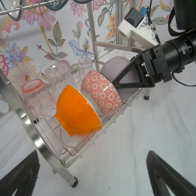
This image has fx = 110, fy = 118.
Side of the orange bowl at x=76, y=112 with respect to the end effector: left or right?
Left
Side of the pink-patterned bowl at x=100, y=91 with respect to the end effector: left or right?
Right
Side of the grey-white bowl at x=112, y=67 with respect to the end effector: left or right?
Right
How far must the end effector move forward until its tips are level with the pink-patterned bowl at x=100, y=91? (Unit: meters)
0.145 meters
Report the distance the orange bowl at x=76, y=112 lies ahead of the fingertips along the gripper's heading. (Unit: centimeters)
11.2 centimeters
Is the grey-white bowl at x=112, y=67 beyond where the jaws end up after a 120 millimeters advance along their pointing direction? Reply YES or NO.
YES
